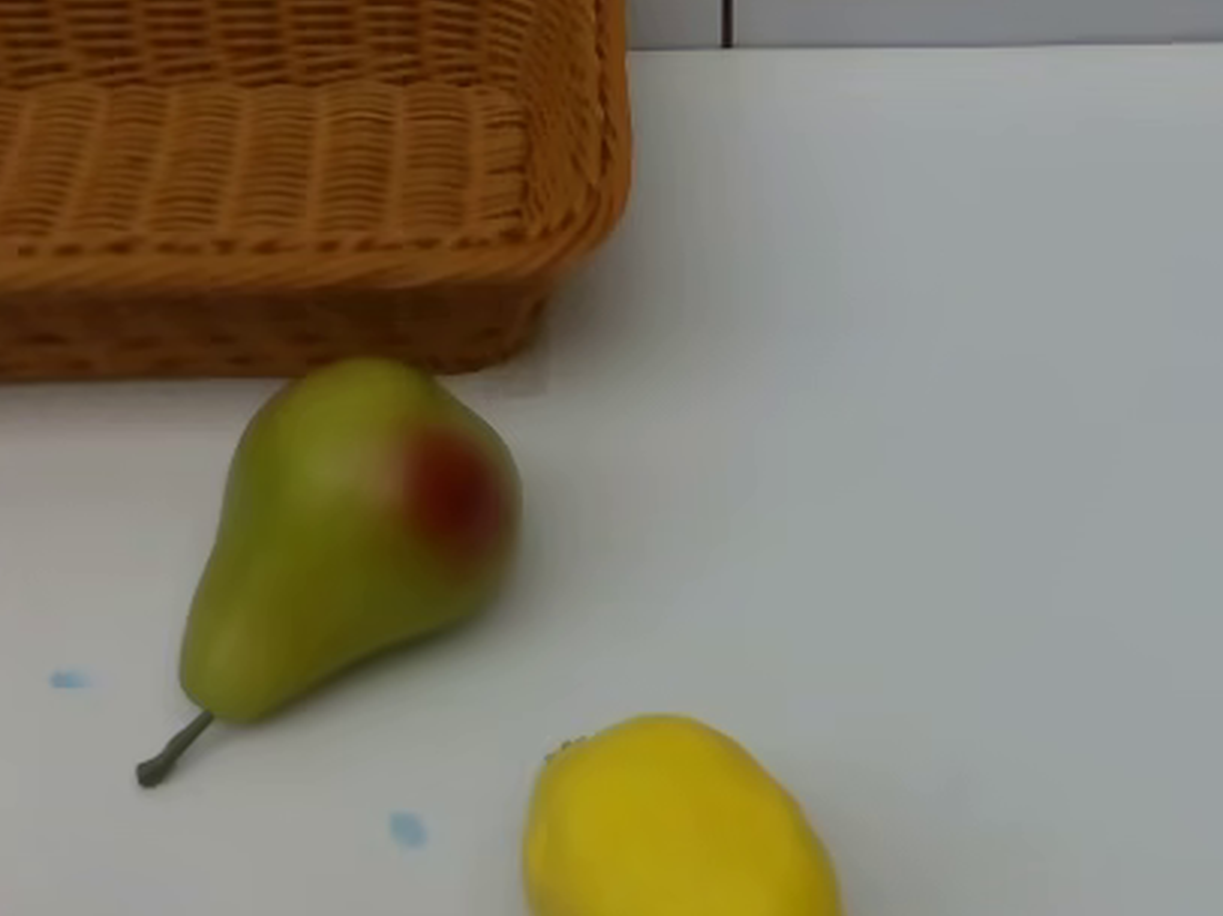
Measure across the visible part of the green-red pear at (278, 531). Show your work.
Physical size ≈ 6.0 cm
Endpoints: (236, 452), (351, 666)
Size in the image = √((351 − 236)² + (666 − 452)²) = 243 px
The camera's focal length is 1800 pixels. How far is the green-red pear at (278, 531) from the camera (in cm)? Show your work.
Depth = focal length × physical size / size in the image = 1800 × 6.0 / 243 = 44.4 cm
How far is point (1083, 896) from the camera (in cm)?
43.1
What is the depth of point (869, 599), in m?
0.491
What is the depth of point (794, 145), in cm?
62.7
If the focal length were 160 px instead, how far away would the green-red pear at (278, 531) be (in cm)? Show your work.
Depth = focal length × physical size / size in the image = 160 × 6.0 / 243 = 4.0 cm
